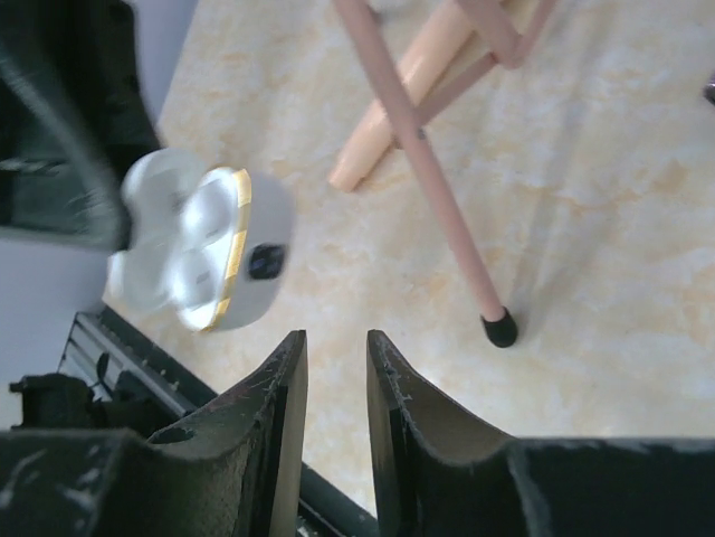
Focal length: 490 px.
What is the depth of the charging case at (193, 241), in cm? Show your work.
Real size ≈ 4.8 cm
Endpoints: (133, 224), (284, 268)
Size in pixels = √((284 - 133)² + (268 - 224)²) = 157 px
Distance from the camera = focal length · real size / size in pixels = 490 · 4.8 / 157 = 15.0 cm
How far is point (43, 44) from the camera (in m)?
0.164
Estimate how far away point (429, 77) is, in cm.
37.9
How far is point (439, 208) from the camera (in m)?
0.250
